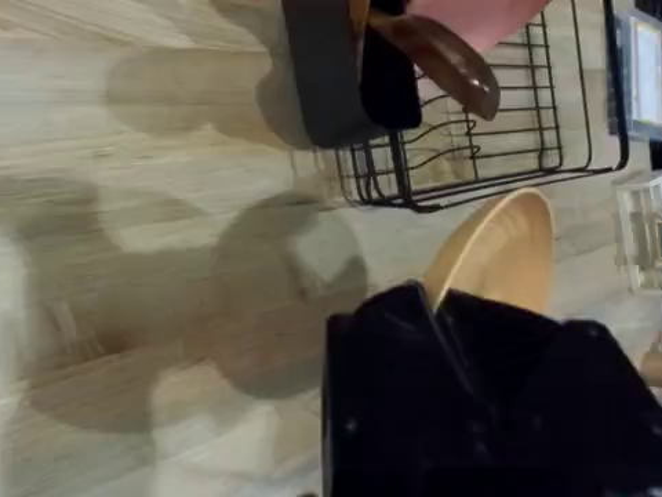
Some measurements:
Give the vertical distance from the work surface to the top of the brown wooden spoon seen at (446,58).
23.3cm.

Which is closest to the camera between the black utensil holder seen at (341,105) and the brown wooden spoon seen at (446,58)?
The brown wooden spoon.

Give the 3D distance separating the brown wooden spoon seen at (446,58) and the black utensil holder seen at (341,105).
12.3cm.

